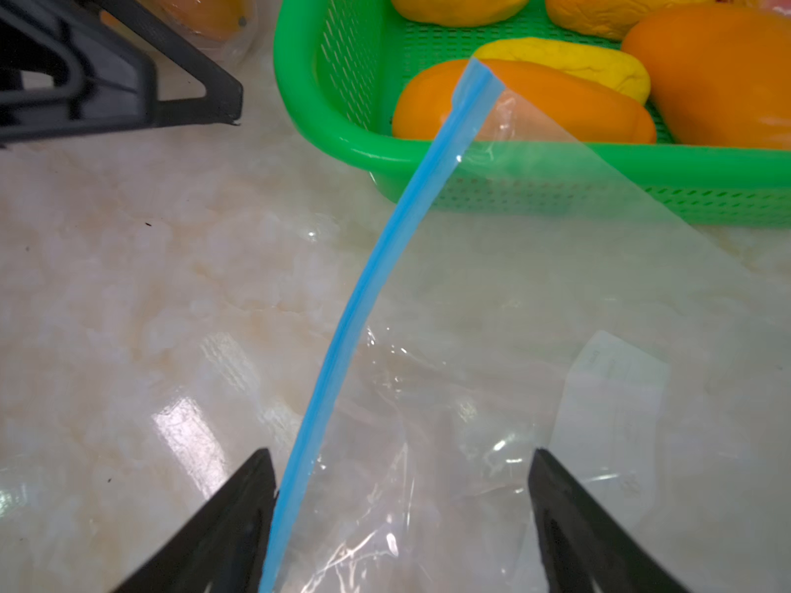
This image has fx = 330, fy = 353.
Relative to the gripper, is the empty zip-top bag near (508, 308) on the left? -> No.
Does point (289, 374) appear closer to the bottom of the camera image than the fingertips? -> No.
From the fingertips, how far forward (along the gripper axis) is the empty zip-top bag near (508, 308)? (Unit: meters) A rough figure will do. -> About 0.12 m, forward only.
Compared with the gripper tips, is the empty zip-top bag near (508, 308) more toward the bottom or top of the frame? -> The empty zip-top bag near (508, 308) is closer to the top edge than the gripper tips.
